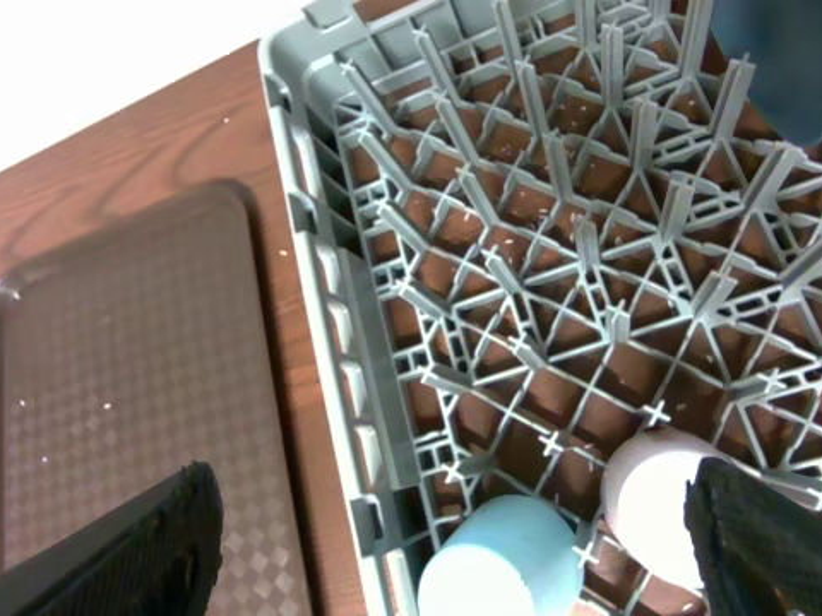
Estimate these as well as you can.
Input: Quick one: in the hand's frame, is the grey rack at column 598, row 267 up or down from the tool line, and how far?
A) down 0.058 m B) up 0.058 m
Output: A)
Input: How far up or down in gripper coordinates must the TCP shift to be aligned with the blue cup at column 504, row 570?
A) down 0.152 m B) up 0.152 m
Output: A)
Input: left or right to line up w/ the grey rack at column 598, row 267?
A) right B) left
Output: A)
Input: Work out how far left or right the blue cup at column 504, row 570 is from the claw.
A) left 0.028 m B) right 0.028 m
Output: B)
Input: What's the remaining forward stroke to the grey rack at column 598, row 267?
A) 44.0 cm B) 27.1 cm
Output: B)
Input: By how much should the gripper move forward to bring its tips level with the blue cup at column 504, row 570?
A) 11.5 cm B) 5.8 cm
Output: A)
